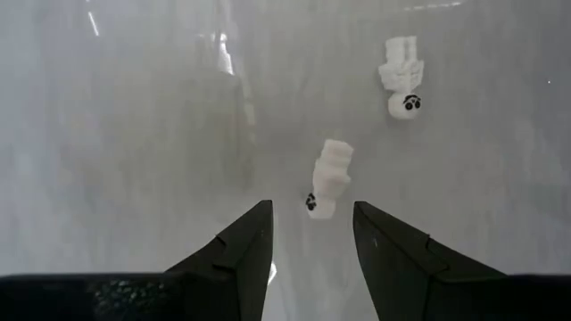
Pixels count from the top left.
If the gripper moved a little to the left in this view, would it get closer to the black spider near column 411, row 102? no
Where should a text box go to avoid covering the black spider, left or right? left
